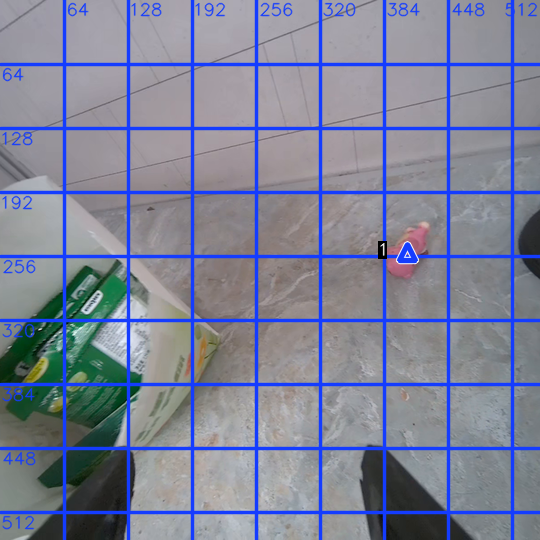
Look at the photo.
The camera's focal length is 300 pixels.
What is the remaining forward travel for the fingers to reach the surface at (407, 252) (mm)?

267

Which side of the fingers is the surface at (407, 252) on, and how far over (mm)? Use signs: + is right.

190

